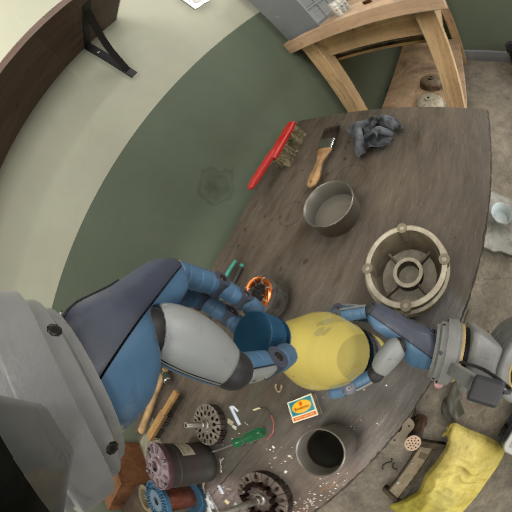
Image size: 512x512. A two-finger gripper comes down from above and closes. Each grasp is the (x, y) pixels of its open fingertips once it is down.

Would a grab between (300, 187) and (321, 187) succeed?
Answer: No

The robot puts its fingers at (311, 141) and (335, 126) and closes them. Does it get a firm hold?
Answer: No

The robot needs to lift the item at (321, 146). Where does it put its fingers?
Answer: [[314, 157], [334, 153]]

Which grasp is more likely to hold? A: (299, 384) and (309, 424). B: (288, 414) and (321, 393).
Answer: B

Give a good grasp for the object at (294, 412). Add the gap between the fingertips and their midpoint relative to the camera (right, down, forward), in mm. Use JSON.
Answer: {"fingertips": [[288, 421], [325, 393]], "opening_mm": 87, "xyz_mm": [84, 254, 322]}

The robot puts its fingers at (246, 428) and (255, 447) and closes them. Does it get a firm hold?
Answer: Yes

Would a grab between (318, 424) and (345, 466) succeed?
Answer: Yes

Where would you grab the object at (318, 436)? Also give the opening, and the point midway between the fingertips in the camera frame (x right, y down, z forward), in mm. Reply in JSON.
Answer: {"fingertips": [[320, 421], [349, 464]], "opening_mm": 90, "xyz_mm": [120, 284, 255]}

